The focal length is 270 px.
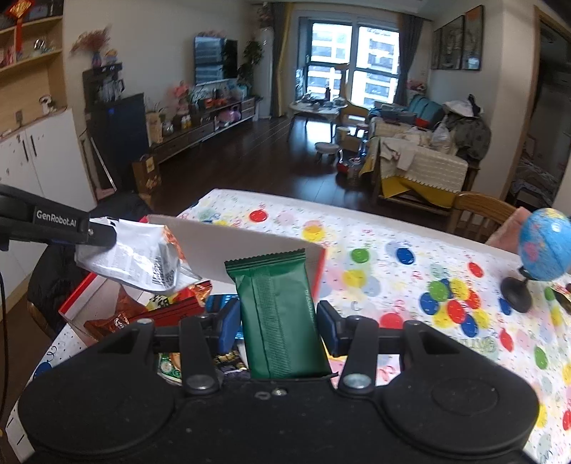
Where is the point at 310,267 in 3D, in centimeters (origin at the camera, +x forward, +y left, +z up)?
(35.8, -4.0, -3.2)

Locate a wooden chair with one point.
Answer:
(478, 213)

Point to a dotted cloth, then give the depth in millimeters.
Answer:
(392,279), 442 millimeters

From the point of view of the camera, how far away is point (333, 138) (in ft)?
10.935

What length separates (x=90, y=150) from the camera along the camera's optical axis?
5.903 ft

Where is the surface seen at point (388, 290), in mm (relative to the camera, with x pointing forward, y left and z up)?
(420, -182, -80)

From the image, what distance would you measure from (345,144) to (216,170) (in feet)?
4.865

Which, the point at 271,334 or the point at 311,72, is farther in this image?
the point at 311,72

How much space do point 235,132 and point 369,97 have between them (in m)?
2.496

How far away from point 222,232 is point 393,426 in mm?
346

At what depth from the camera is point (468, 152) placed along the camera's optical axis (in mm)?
1553

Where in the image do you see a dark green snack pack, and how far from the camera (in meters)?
[278, 313], 0.135 meters

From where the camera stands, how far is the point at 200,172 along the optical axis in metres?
2.548

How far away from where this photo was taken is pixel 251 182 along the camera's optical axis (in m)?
2.378

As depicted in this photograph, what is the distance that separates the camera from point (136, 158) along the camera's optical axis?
79.84 inches

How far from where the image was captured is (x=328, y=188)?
2.343 meters

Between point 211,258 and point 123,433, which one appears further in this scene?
point 211,258

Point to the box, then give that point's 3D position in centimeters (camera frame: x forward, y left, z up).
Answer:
[243, 245], at (37.0, 5.2, -0.3)

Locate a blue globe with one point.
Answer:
(545, 250)

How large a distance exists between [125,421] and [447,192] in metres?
2.171

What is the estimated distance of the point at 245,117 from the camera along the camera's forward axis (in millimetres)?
3896

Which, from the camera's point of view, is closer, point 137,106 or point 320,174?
point 137,106
